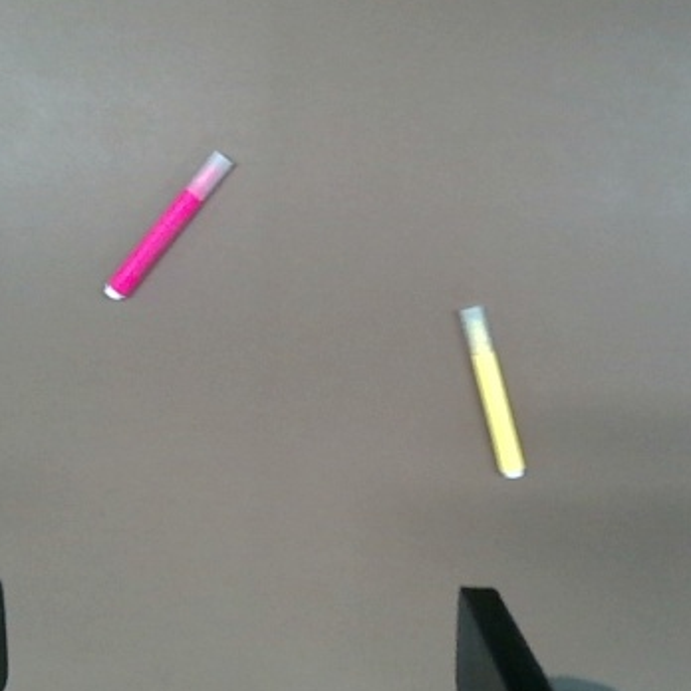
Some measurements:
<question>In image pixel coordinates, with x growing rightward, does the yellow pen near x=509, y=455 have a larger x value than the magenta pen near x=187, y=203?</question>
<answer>yes</answer>
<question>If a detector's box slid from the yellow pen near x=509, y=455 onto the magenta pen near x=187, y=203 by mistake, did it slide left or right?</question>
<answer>left</answer>
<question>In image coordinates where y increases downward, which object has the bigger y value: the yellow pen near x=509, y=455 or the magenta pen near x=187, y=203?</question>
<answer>the yellow pen</answer>
